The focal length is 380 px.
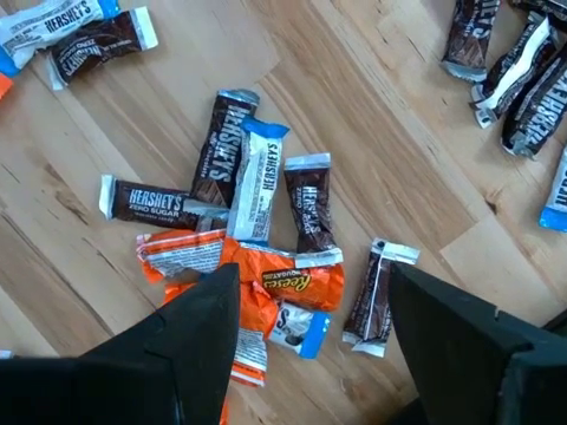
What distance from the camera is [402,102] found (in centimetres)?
26.0

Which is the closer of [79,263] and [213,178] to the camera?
[213,178]

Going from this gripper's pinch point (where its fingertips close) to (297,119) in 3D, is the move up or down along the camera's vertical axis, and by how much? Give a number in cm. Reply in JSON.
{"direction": "up", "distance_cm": 8.2}

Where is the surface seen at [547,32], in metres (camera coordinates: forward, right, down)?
(0.242, 0.168, -0.115)

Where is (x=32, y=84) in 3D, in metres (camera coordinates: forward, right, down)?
(0.266, -0.175, -0.090)

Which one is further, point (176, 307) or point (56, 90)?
point (56, 90)

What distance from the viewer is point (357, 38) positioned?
25.8cm

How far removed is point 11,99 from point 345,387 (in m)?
0.314

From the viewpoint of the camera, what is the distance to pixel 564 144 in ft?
0.847

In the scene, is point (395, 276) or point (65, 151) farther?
point (65, 151)

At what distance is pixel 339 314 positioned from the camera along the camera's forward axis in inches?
10.72

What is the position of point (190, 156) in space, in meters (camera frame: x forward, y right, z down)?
(0.267, -0.064, -0.039)

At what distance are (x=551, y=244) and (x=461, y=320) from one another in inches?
9.75

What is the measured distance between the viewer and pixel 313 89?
261 mm

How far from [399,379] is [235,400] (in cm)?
12.1

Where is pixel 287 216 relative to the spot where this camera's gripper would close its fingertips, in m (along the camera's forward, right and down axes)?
(0.157, -0.008, -0.016)

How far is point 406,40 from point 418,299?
224 millimetres

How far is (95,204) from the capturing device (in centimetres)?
27.2

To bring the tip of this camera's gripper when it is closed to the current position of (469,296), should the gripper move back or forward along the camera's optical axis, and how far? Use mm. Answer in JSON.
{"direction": "back", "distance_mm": 28}

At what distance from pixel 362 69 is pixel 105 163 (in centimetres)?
18.9

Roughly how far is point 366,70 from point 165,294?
205 mm

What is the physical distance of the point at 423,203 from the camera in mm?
265

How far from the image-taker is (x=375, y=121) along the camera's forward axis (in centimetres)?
26.2

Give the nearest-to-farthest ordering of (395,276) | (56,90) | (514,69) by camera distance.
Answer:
(395,276), (514,69), (56,90)

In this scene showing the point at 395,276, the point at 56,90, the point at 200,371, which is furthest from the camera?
the point at 56,90

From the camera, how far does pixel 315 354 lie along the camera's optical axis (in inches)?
10.53

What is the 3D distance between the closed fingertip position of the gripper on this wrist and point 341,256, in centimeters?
15.0
